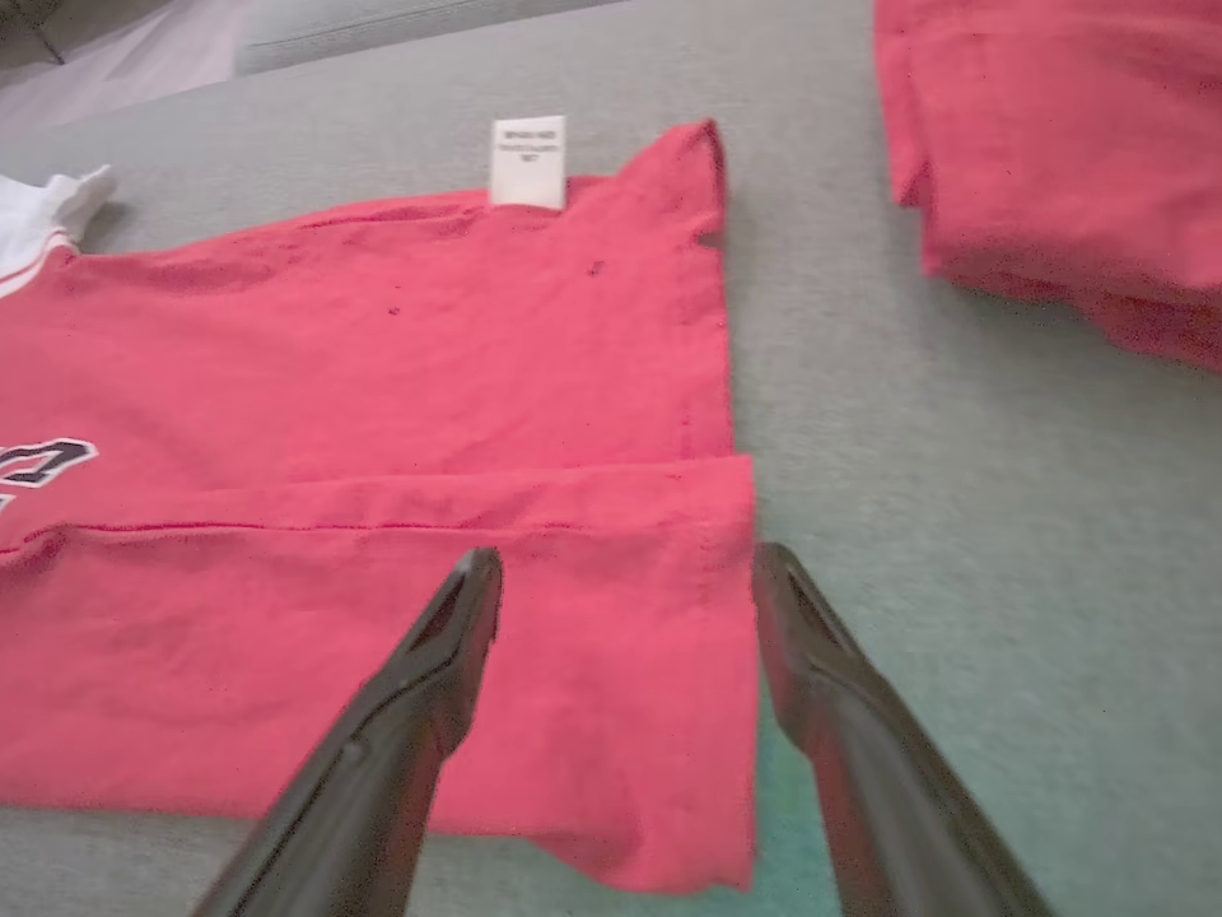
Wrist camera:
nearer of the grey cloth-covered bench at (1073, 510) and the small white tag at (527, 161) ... grey cloth-covered bench
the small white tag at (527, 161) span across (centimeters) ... 2.8
